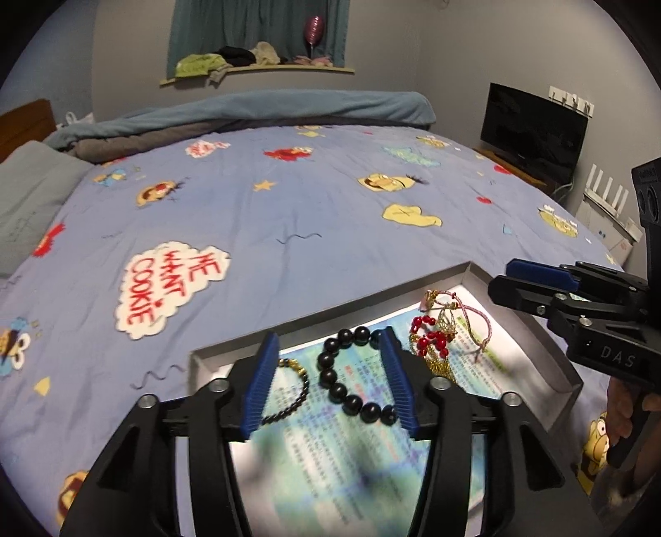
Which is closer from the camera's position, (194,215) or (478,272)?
(478,272)

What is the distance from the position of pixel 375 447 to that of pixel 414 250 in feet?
0.793

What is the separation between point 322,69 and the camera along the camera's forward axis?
5.343ft

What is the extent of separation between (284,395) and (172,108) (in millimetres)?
1113

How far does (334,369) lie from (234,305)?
0.118m

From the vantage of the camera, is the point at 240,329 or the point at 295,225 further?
the point at 295,225

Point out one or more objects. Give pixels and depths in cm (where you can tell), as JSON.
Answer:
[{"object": "folded blanket", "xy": [269, 108], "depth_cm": 83.4}, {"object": "pink cord", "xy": [475, 326]}, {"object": "shallow grey box", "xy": [331, 322], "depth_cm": 21.2}, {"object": "gold chain", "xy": [438, 366]}, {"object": "television", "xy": [533, 132]}, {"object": "black bead bracelet", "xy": [339, 390]}]

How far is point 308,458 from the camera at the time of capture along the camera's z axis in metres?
0.143

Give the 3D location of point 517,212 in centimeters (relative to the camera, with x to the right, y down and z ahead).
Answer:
(41.9, -13.6, 44.4)

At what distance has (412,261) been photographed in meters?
0.302

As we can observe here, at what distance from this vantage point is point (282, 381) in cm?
18.8

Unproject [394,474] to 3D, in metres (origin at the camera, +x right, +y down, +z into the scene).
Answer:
(0.045, 0.140, 0.132)

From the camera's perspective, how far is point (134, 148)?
25.55 inches

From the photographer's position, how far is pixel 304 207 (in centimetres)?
39.0

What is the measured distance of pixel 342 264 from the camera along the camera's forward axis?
0.959 ft

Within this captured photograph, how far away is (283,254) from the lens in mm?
303

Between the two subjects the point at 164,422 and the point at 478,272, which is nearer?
the point at 164,422

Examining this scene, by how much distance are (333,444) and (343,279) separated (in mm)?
170
